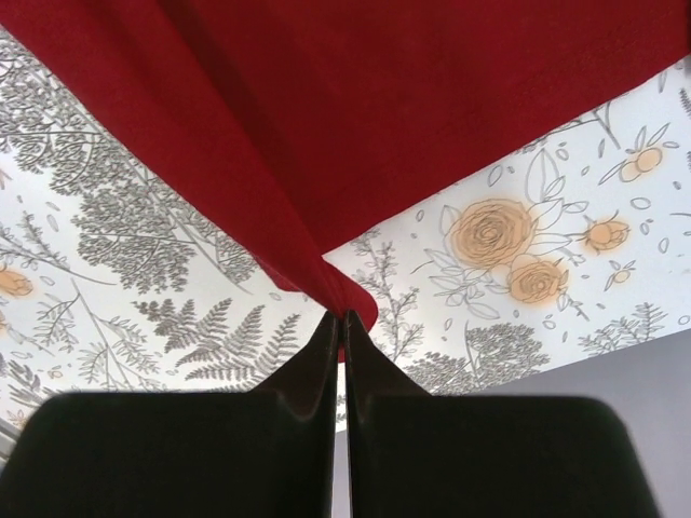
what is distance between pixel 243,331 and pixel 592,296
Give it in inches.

Looks like 7.5 inches.

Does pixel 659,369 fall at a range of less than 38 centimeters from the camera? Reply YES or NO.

YES

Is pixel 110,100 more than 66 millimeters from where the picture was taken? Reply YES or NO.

YES

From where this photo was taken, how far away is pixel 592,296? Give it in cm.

Approximately 22.5 centimeters.

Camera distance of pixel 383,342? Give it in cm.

That's 24.6 centimeters.

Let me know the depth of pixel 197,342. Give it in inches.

9.7 inches from the camera.

